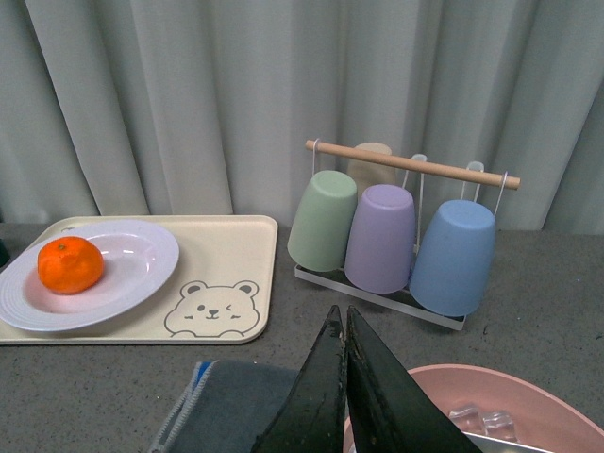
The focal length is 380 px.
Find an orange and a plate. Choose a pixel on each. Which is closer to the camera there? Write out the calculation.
Orange: pixel (70, 261), depth ≈ 47.3 cm
Plate: pixel (139, 250), depth ≈ 57.0 cm
Depths: 47.3 < 57.0
Closer to the camera: orange
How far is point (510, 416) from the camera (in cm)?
27.6
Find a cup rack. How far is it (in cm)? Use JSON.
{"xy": [399, 301], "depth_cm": 46.5}
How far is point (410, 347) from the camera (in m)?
0.424
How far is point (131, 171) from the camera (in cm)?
59.9
